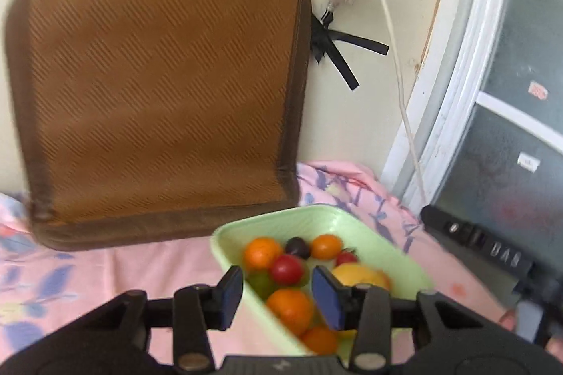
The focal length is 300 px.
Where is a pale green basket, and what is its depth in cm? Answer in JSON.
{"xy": [306, 221], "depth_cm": 34.6}
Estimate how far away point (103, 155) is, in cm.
32.1
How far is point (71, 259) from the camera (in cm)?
25.4
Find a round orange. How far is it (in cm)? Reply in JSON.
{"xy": [290, 306], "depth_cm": 21.6}
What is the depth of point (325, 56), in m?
0.407
